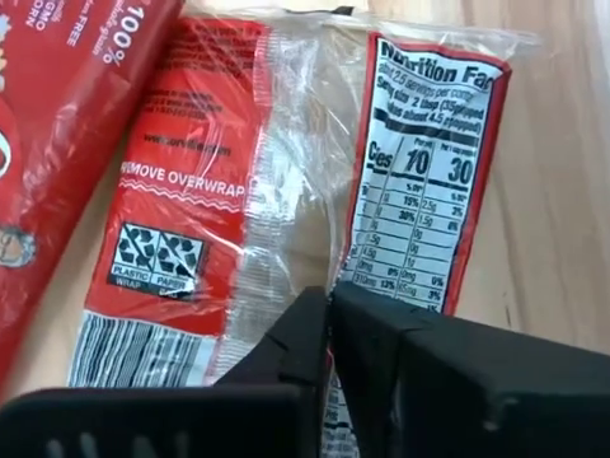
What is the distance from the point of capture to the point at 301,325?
0.080 m

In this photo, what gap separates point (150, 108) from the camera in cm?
11.1

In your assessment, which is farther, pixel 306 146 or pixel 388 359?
pixel 306 146

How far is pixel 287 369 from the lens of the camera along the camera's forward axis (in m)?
0.064

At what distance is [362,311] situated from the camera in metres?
0.078

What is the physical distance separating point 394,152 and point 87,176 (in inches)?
3.28

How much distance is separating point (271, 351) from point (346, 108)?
2.65 inches

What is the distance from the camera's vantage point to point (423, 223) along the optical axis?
10.9 cm

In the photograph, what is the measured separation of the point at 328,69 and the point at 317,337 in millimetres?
71

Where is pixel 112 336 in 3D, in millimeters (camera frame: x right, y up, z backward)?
(-52, -29, -109)

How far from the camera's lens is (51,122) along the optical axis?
4.12 inches

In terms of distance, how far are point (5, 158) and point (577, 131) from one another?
5.87 inches

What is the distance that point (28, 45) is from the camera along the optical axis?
4.12 inches

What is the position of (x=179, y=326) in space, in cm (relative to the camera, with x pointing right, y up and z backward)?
(-3.4, -2.6, -10.9)

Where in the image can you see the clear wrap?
(304, 272)

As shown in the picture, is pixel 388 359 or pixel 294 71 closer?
pixel 388 359

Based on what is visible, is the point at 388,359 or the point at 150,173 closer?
the point at 388,359

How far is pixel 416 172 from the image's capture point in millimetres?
109
